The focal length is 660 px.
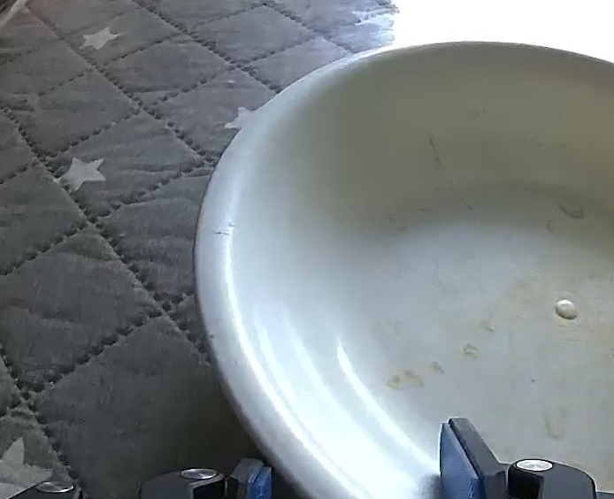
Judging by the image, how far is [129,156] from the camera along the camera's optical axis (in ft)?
0.877

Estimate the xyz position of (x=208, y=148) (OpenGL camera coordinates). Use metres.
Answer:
(-0.041, 0.042, -0.269)

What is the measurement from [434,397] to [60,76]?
25.1 centimetres

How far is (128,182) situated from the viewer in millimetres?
255

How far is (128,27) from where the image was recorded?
35.4 cm

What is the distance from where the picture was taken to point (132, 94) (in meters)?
0.302

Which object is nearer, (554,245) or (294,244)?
(294,244)

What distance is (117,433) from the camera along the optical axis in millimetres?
177

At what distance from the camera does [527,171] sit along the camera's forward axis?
0.753 ft

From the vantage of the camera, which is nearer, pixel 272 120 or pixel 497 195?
pixel 272 120

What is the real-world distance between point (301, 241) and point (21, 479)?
4.13 inches

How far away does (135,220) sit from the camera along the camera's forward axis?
0.239m

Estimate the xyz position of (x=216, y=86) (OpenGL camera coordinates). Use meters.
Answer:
(-0.043, 0.077, -0.305)

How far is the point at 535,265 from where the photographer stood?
216mm

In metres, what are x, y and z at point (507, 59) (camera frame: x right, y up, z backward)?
(0.072, 0.071, -0.228)

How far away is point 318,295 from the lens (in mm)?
184

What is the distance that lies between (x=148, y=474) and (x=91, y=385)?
3.6 cm

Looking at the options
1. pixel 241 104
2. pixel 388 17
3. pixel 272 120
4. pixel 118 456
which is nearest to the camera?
pixel 118 456

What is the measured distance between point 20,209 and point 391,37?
0.210 m

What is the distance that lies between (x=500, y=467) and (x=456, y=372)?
0.251 ft

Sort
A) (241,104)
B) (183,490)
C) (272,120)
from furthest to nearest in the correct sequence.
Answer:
(241,104) → (272,120) → (183,490)

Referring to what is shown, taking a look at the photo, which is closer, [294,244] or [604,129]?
[294,244]

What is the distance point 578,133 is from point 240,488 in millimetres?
184
